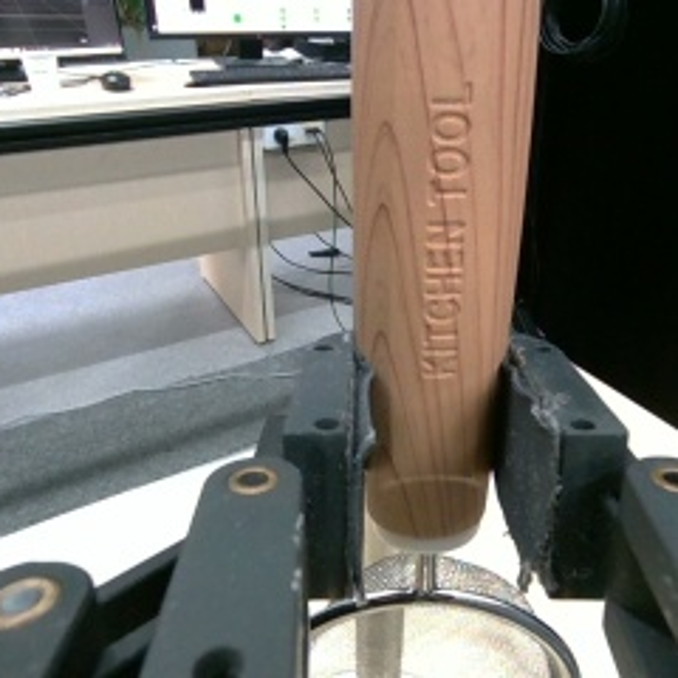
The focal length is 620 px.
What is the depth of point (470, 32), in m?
0.078
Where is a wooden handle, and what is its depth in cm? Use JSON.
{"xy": [436, 213], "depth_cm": 8.6}
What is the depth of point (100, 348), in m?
1.892
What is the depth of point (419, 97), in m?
0.081
